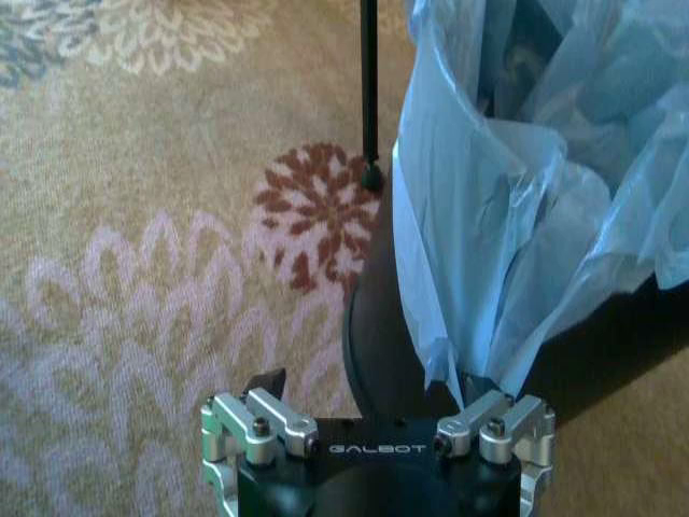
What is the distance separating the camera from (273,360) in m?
0.363

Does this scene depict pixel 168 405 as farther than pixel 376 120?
No

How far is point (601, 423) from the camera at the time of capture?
1.310 ft

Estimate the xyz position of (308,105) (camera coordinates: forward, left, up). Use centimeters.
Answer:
(57.5, 6.5, 20.1)

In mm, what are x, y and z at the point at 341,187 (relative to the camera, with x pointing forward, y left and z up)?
(497, 9, 85)

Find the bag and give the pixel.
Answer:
(505, 215)

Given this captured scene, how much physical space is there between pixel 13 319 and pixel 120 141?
0.206 m

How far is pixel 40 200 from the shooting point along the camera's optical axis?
394mm

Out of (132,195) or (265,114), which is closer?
(132,195)

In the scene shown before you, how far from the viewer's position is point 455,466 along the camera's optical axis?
0.116 m

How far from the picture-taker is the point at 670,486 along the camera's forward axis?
14.97 inches

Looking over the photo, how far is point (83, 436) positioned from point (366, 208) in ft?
1.178

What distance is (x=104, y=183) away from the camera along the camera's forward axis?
1.389ft

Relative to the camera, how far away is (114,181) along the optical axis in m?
0.427

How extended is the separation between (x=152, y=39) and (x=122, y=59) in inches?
2.45

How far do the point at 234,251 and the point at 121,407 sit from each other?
0.163m

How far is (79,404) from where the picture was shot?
310 mm

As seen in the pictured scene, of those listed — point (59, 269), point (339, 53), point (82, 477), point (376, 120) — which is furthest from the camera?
point (339, 53)
